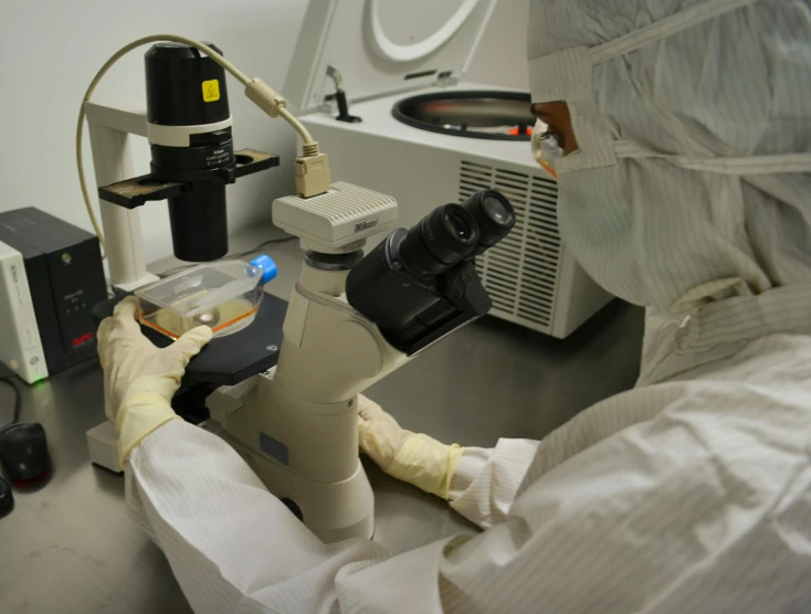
Is the camera closer to the cream plastic housing at (336, 218) than to the bottle with blue cap at (207, 297)? Return JSON.
Answer:
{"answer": true}
Can you estimate how far the white cable at (125, 52) is from the inverted microscope at (324, 311)? In centimeters, please. Return JSON.
Answer:
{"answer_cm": 36.1}
Who is nearer to the camera, the centrifuge bowl at (470, 114) or the white cable at (125, 52)? Return JSON.
Answer:
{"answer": "white cable"}
Estimate the distance between the camera and the yellow latex glove at (140, 373). In centimeters, please. Return JSON.
Answer:
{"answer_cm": 94.5}
Depth to the inverted microscope at (324, 311), please. In centimeters, please. Return JSON.
Answer:
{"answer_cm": 85.2}
Distance from the bottle with blue cap at (207, 297) to pixel (755, 78)? In centimeters, please. Return JSON.
Answer:
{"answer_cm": 67.3}
